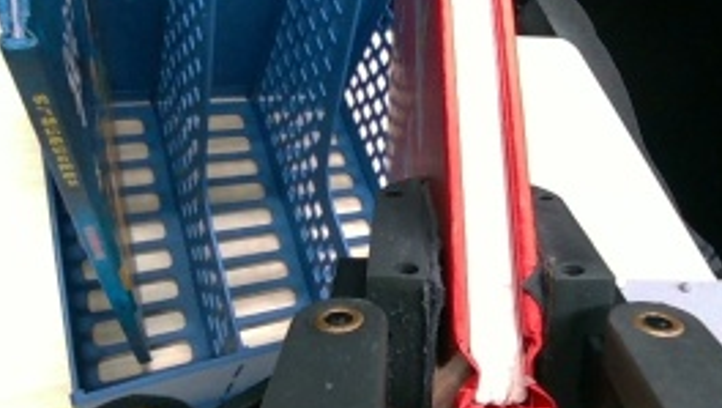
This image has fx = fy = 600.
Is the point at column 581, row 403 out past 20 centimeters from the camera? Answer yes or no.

no

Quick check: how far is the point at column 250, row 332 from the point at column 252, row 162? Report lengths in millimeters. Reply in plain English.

In the real scene, the point at column 250, row 332 and the point at column 252, row 162 are separated by 149 millimeters, point to point.

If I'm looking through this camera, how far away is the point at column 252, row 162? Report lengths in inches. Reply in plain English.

The z-distance from the camera to the point at column 252, row 162 is 20.2 inches.

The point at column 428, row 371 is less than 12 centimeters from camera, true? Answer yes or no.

yes

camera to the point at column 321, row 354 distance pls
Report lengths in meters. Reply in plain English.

In camera coordinates, the point at column 321, row 354 has a depth of 0.068 meters.

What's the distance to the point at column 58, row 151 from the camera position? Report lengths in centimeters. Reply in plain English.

From the lens, the point at column 58, row 151 is about 19.2 centimeters away.

